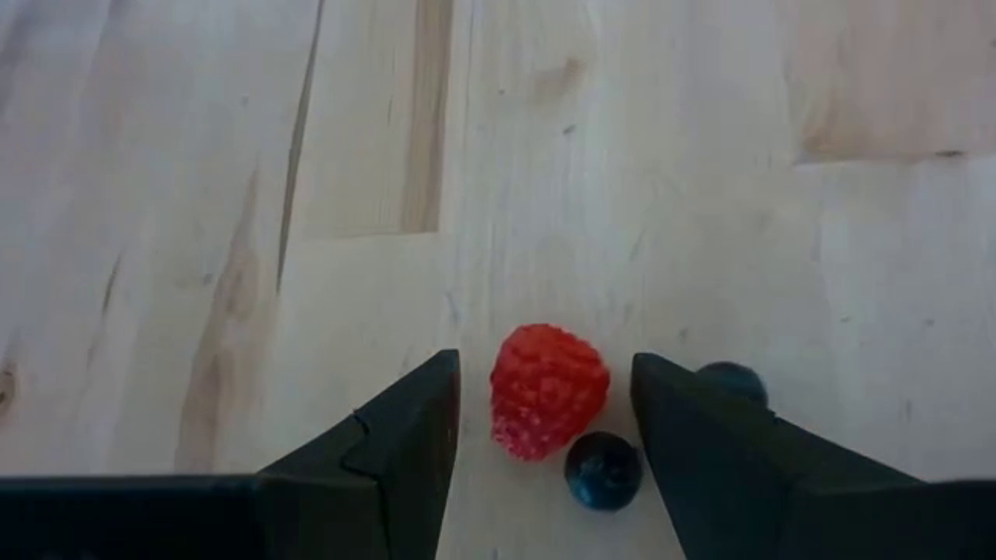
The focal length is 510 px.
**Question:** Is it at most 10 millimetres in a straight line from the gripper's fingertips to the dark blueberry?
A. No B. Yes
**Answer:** A

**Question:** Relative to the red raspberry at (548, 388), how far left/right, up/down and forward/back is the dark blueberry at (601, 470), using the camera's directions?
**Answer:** right: 11 millimetres, down: 17 millimetres, forward: 2 millimetres

